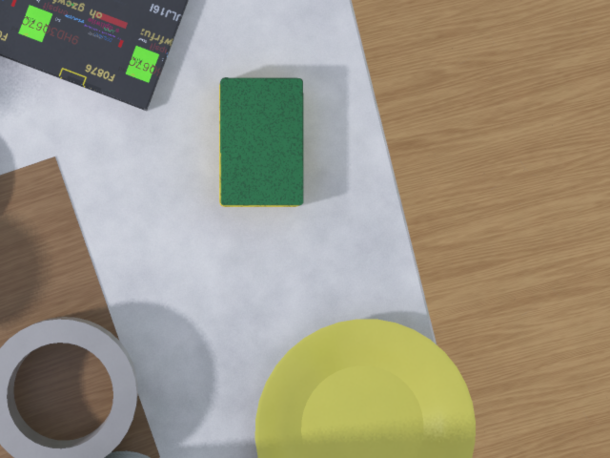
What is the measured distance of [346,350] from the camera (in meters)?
1.095

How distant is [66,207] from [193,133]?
4.39 inches

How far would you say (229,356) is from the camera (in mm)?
1097

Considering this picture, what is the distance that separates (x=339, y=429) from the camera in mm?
1100

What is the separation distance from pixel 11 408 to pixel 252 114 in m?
0.278

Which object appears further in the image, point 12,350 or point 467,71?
point 467,71

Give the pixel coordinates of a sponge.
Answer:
[261,142]

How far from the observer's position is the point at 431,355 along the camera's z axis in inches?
43.03

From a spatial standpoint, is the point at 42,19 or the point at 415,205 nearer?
the point at 42,19

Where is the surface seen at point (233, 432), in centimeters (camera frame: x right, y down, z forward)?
(-5.5, 15.4, 109.6)

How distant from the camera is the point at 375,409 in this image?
110.3cm

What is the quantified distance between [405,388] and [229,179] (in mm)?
209

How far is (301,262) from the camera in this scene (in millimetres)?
1104

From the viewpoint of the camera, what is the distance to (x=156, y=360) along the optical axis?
1.092 m

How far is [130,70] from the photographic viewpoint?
1080 millimetres

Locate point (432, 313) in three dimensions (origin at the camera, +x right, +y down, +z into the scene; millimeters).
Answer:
(160, 106, 1821)

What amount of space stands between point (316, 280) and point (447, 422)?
0.146 meters

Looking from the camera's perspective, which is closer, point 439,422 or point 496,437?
point 439,422
